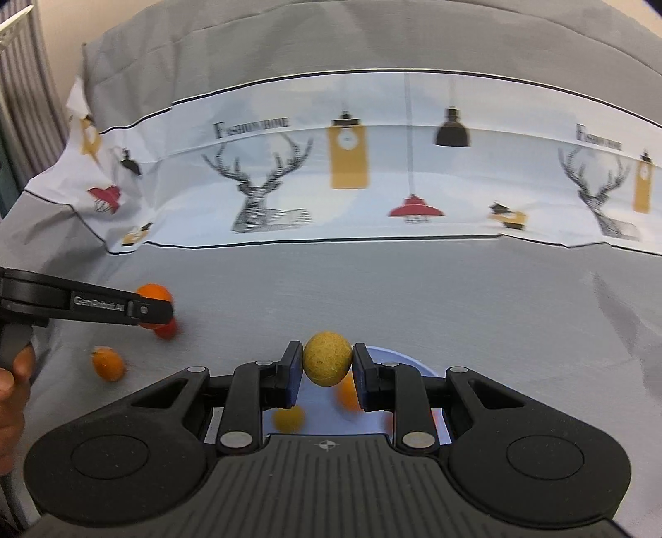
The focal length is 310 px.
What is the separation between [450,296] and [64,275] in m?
0.536

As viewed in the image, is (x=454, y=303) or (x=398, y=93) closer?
(x=454, y=303)

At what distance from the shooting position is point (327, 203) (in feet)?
1.513

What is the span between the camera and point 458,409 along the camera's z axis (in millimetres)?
74

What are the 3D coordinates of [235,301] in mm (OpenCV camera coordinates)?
(-110, 28, 350)

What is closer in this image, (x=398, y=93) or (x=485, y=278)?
(x=485, y=278)

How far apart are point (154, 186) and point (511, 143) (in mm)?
642

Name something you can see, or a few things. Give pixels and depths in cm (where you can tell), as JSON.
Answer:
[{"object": "pale blue bowl", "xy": [397, 356]}, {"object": "small orange", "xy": [109, 363], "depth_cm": 26.4}, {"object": "small yellow-green fruit", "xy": [327, 358], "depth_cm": 13.1}, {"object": "yellow fruit", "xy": [290, 418], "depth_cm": 23.1}]

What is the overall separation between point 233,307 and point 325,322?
0.360ft

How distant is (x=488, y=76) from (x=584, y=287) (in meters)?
0.332

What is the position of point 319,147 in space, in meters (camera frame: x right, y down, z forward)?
(-0.016, -0.209, 0.462)

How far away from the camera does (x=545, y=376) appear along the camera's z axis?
23.5cm

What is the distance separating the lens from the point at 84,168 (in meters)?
0.374

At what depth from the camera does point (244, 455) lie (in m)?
0.052

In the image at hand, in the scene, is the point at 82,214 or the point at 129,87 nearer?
the point at 82,214

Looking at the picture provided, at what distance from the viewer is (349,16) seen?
335 mm

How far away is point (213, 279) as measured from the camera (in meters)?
0.378

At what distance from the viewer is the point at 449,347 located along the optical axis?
278 mm
